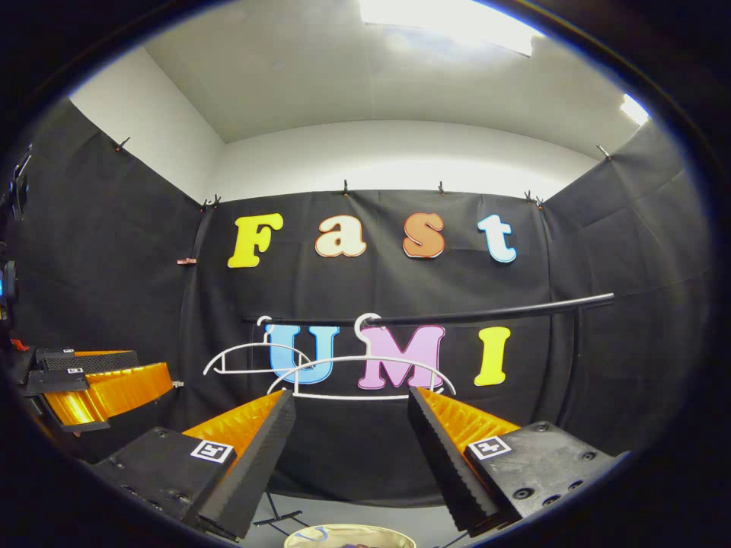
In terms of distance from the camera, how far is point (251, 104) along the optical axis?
142.1cm

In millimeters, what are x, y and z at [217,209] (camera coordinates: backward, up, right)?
(-1122, 408, -801)

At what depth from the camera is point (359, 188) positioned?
115.7 centimetres

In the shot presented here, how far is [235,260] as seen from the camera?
3.329ft

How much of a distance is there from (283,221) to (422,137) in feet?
4.655

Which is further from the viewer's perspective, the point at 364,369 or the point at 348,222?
the point at 348,222

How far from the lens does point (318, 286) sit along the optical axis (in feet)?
3.192

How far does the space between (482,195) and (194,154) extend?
6.941ft

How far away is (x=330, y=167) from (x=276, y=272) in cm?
101.5

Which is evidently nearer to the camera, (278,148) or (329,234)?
(329,234)

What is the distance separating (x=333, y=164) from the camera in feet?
5.129

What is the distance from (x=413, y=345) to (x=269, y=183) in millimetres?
1488

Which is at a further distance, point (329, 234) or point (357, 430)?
point (329, 234)

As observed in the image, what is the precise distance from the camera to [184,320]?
2.948ft

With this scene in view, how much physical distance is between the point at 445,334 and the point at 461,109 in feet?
7.003

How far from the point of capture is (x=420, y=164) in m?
1.541

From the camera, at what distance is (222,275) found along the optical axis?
3.249 ft

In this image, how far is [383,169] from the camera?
5.009 ft

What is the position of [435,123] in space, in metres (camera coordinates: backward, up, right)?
(-1.746, 1.526, 0.658)

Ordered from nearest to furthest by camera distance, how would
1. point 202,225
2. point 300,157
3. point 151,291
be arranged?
point 151,291 → point 202,225 → point 300,157

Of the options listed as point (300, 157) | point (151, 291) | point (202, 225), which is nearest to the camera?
point (151, 291)

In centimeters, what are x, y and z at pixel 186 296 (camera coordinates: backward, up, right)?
(-94.2, -11.8, -85.0)

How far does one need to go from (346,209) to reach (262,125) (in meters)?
1.566
